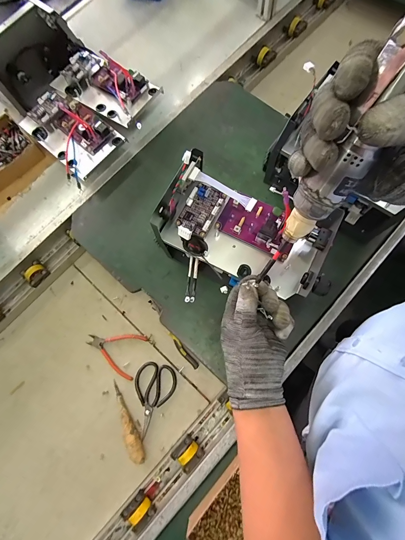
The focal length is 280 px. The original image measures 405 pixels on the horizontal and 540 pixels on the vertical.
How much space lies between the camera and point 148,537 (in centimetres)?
52.3

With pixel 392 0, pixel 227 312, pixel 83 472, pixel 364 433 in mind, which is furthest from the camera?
pixel 392 0

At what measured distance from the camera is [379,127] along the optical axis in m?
0.171

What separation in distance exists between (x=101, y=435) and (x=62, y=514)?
180 mm

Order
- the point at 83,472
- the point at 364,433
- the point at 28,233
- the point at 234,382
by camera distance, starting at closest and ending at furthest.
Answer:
the point at 364,433
the point at 234,382
the point at 83,472
the point at 28,233

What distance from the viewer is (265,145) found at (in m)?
0.715

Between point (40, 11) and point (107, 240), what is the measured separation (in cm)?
60.9

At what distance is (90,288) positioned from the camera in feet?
2.406

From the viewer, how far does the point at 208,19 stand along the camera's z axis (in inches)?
35.61

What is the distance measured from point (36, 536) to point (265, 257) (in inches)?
30.73

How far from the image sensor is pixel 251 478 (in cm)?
29.5

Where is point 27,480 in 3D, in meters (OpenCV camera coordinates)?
(-0.395, 0.476, 0.631)

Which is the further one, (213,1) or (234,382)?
(213,1)

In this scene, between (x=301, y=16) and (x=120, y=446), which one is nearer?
(x=120, y=446)

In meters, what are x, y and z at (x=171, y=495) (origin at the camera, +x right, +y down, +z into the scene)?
(-0.061, 0.447, 0.554)

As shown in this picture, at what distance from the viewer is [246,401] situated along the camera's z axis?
12.61 inches

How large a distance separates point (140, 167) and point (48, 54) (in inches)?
16.56

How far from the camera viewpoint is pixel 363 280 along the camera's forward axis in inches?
23.94

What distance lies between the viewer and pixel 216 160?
0.687 metres

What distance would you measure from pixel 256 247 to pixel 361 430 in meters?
0.305

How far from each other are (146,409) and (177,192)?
49.1 centimetres

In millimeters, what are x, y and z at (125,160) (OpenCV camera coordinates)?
(-199, -284, 724)

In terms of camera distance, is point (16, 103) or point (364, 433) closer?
point (364, 433)
